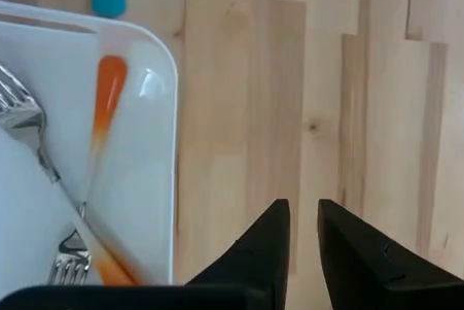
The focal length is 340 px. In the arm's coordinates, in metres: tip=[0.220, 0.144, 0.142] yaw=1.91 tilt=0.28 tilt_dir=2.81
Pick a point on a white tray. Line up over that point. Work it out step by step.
White tray: at (9, 222)
Where the gripper would land: (257, 155)
Error right in the image ≈ -0.165 m
Error up in the image ≈ -0.038 m
Image right, in the arm's axes = (cos(yaw), sin(yaw)) = (cos(1.91), sin(1.91)) = (-0.333, 0.943)
Image up, in the arm's axes = (-sin(yaw), cos(yaw)) = (-0.943, -0.333)
Move = error right * image right + error up * image up = -0.165 * (-0.333, 0.943) + (-0.038) * (-0.943, -0.333) = (0.091, -0.143) m
New position = tip + move = (0.220, 0.144) + (0.091, -0.143) = (0.311, 0.001) m
Distance to move = sqrt(0.091^2 + (-0.143)^2) = 0.169 m
Lined up already (within 0.02 m)? 0.169 >= 0.02, so no
